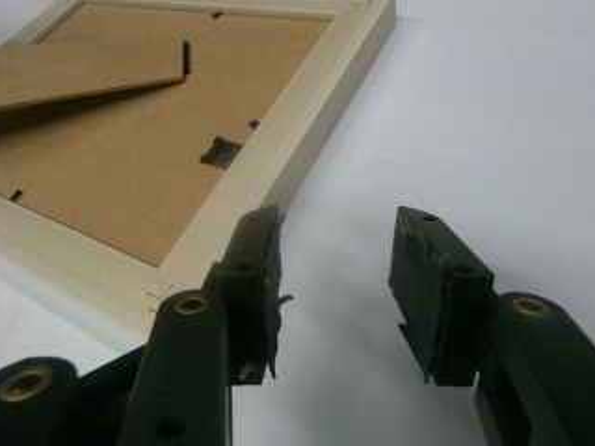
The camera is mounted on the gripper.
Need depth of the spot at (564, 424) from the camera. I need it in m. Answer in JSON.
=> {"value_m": 0.046}
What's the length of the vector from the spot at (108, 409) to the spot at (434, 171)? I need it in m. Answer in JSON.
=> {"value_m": 0.141}
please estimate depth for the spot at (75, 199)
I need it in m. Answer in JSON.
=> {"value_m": 0.178}
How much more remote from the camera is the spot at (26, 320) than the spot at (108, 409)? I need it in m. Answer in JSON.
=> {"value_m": 0.106}
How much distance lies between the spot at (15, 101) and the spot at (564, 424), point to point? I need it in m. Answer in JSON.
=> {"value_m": 0.242}
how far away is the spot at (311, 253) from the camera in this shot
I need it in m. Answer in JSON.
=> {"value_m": 0.155}
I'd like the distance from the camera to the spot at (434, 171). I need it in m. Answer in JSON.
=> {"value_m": 0.164}
